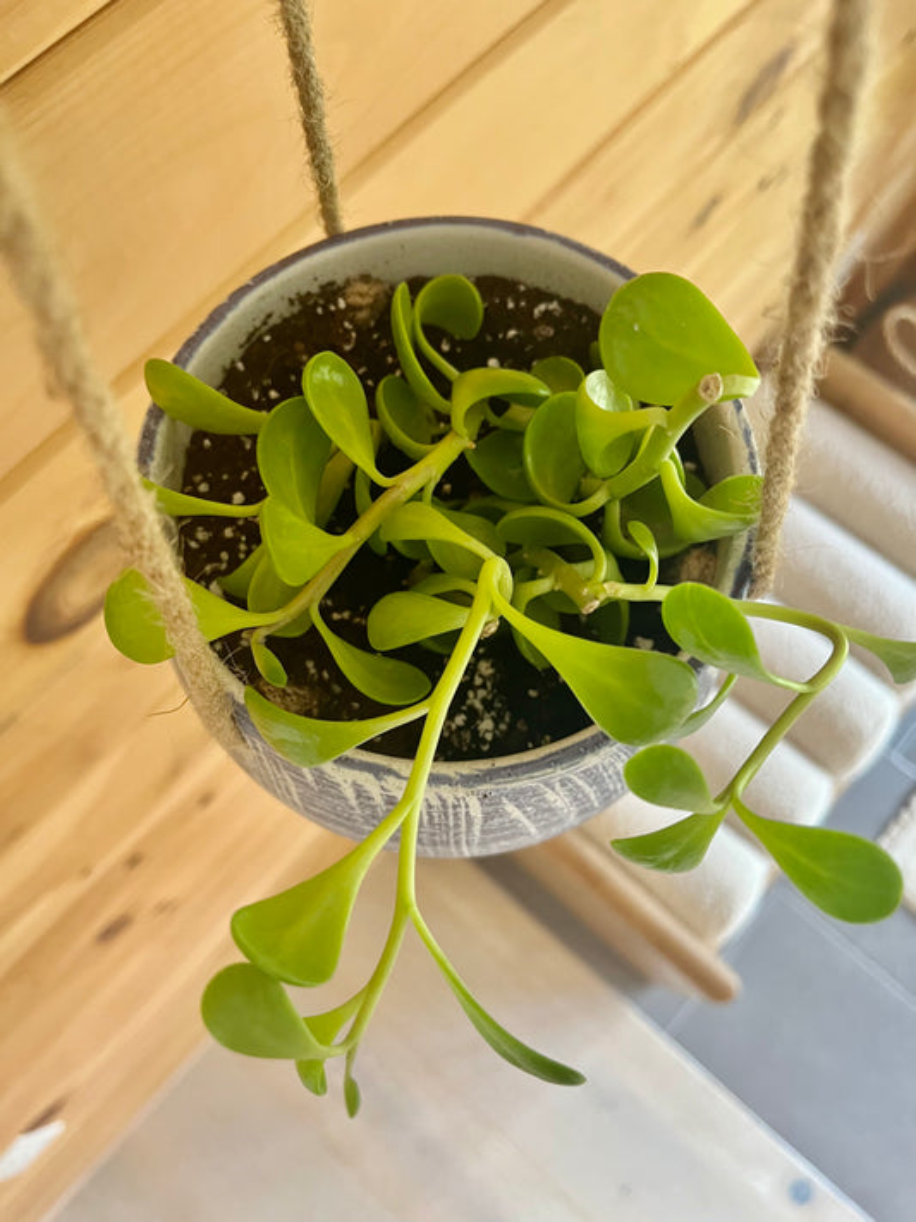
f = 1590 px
Q1. What does the weeping jade plant measure across?
A. 217mm B. 325mm C. 145mm D. 488mm
A1. A

Q2. Estimate the plant stem @ <415, 800>'s real width, not how big it looks in the image. Give it in mm.
A2. 4mm

Q3. Find the depth of the green leaf @ <616, 681>.
A. 100mm B. 192mm C. 368mm
A3. C

